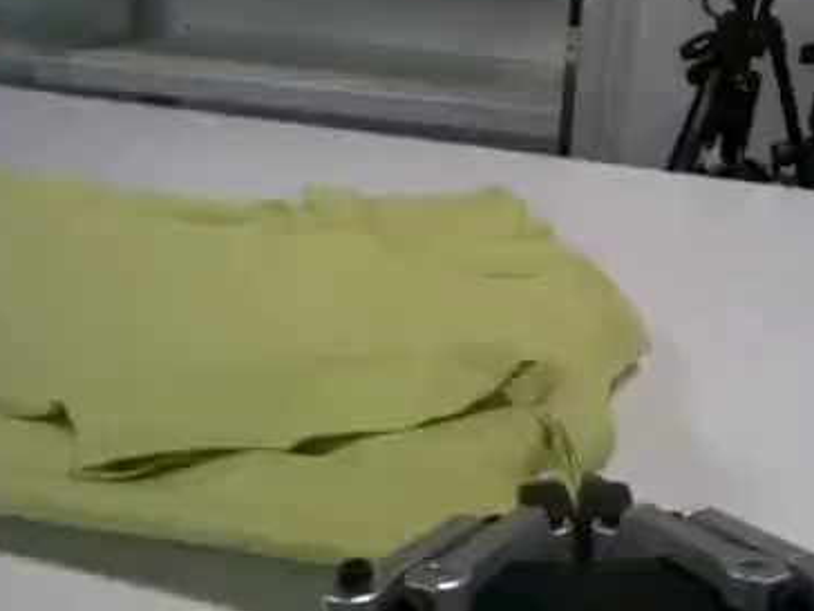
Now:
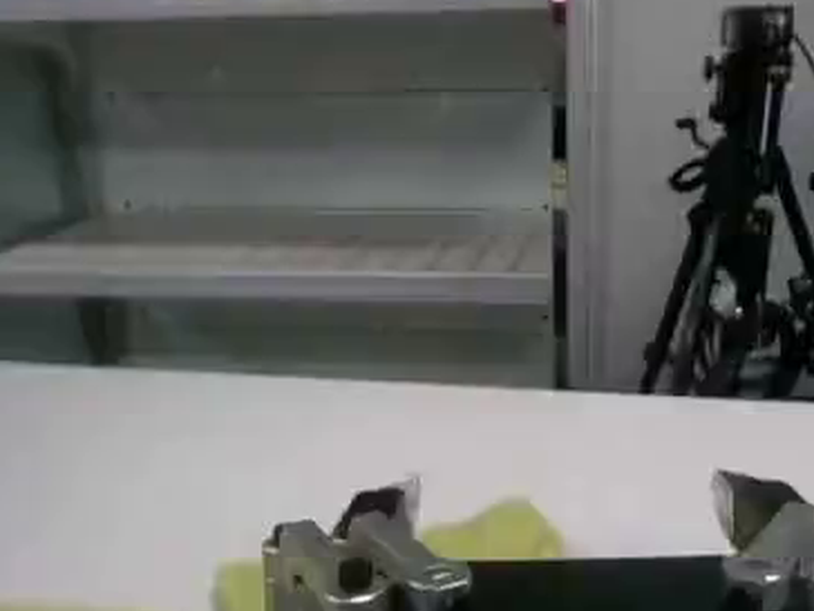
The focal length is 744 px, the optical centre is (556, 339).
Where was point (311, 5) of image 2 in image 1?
out of view
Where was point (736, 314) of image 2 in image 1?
[719, 166]
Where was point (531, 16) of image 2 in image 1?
out of view
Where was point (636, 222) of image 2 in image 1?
[649, 92]
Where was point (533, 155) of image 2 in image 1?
[551, 16]
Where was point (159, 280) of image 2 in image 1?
[222, 88]
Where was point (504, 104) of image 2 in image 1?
out of view
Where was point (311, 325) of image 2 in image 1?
hidden
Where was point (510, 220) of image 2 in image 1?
[526, 73]
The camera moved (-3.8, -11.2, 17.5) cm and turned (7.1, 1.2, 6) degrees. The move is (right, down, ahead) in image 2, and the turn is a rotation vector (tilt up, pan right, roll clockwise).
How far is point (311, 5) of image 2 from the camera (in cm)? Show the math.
Same point in image 1: out of view, so can't triangulate
Depth ≈ 89.2 cm
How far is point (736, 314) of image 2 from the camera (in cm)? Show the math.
Same point in image 1: (719, 166)
Lens distortion: small
Without the rotation = (719, 166) rotated by (-7.1, -1.2, -6) degrees = (686, 247)
Parallax in y = 247 − 314 = -67 px
Pixels from centre = 247 − 339 = -92 px
Depth = (focal length × move down − pixels from centre × move ahead) / parallax = (744 × (-11.2) − (-92) × 17.5) / (-67) = (-8332.8 − (-1610)) / (-67) = -6722.8 / (-67) = 100.3 cm
